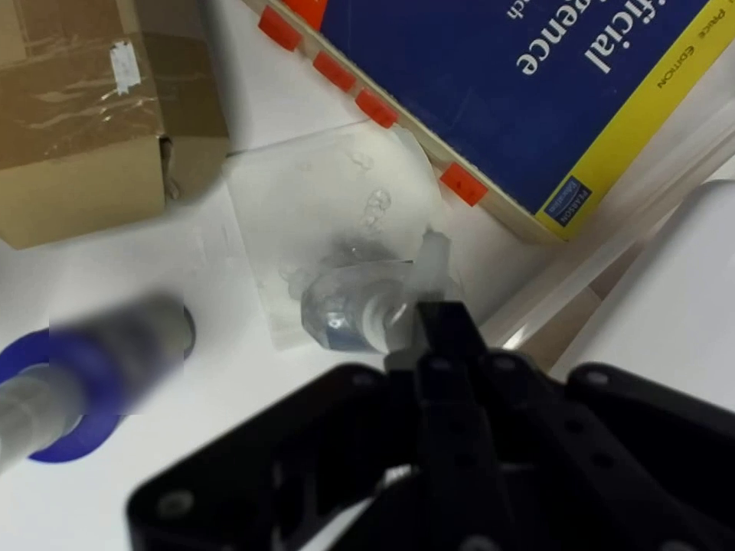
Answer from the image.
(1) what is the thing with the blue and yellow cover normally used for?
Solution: it's a book, so it's used for reading and studying.
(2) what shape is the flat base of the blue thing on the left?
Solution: it's round, like a disc.
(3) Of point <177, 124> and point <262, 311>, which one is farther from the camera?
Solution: point <262, 311>
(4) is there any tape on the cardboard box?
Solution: yes, there's tape on it.
